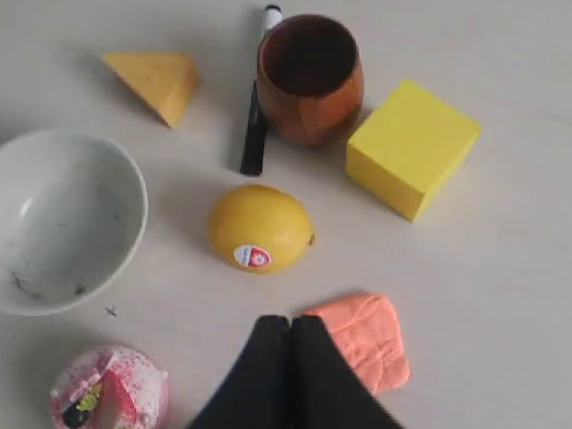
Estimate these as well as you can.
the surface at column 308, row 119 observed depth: 38.9 centimetres
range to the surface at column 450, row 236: 41.7 centimetres
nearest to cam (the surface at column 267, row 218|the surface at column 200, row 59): the surface at column 267, row 218
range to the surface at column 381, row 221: 42.3 centimetres
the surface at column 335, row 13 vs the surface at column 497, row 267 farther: the surface at column 335, row 13
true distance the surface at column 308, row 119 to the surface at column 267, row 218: 7.3 centimetres
